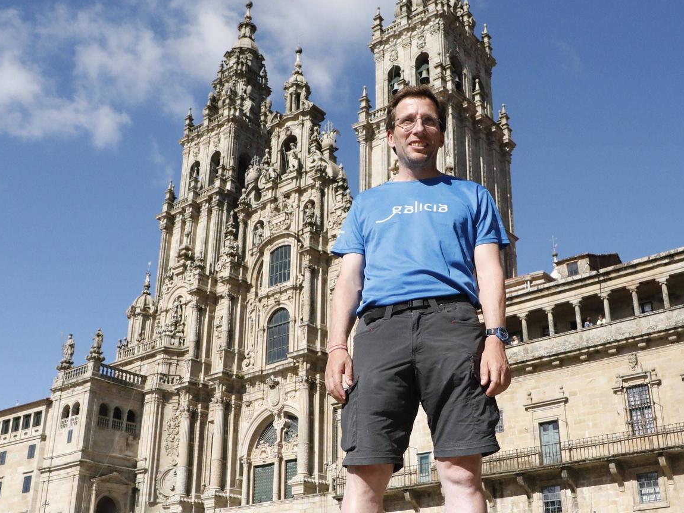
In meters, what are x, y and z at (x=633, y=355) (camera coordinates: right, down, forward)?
(9.67, 3.29, 25.03)

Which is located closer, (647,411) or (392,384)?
(392,384)

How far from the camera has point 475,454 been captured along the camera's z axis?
3.59 m

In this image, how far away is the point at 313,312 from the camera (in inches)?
1672

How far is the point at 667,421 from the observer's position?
929 inches

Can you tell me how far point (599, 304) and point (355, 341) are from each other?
25578 millimetres

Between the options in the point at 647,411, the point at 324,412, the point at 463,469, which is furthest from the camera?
the point at 324,412

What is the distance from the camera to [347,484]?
3980mm

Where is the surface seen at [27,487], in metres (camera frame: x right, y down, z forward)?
(-16.77, 12.41, 43.57)

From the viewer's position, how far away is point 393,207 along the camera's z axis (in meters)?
4.41

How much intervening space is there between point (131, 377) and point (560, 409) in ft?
88.4

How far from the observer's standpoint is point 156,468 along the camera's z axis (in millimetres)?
42402

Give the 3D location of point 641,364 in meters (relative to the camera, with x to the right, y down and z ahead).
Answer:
(9.87, 3.56, 24.81)

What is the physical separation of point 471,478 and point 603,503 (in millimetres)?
22135

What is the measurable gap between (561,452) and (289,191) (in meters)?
27.2

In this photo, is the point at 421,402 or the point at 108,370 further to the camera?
the point at 108,370

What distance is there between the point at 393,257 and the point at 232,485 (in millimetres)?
39953

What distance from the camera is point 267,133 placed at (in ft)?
188

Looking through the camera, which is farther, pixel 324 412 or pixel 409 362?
pixel 324 412

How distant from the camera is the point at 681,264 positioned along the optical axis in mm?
25673

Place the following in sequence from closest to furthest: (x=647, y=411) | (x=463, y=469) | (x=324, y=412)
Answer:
(x=463, y=469)
(x=647, y=411)
(x=324, y=412)

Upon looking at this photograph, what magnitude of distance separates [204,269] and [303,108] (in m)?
12.4

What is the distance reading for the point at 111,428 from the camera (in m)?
42.4
